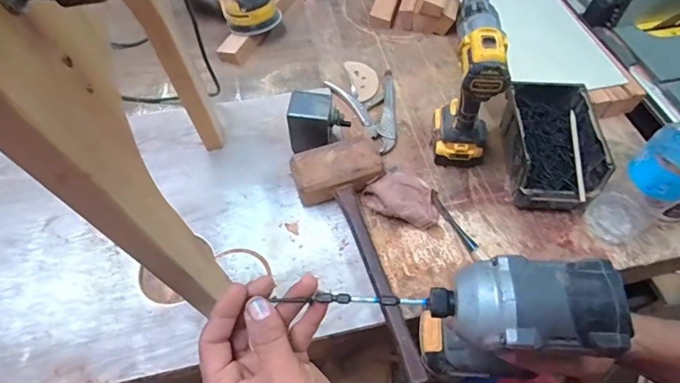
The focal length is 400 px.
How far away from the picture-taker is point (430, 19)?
2.962 ft

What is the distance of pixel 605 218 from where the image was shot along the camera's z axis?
632 millimetres

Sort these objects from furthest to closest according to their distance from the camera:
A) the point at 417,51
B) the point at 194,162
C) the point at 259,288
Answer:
the point at 417,51, the point at 194,162, the point at 259,288

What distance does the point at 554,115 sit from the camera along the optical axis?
67.4 centimetres

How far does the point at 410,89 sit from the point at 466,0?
9.91 inches

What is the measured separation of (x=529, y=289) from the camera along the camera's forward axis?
24.6cm

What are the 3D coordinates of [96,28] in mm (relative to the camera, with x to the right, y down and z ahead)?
(-194, -130, 326)

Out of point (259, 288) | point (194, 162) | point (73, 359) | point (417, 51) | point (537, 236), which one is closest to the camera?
point (259, 288)

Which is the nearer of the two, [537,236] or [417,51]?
[537,236]

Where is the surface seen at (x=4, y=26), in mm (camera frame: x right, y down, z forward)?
(-176, -87, 216)

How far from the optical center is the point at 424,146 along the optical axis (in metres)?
0.755

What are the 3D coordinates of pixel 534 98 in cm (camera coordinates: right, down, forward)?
(33.9, -16.3, 68.8)

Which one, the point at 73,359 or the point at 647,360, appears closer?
the point at 647,360

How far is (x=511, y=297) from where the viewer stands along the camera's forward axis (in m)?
0.244

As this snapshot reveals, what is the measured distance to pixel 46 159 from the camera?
250mm

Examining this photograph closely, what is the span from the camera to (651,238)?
0.628m

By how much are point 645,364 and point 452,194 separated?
398mm

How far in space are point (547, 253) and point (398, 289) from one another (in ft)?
0.800

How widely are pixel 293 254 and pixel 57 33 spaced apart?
442mm

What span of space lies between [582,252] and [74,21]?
698mm

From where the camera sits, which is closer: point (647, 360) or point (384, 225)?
point (647, 360)

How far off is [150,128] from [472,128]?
23.43 inches

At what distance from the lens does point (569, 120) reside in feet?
2.195
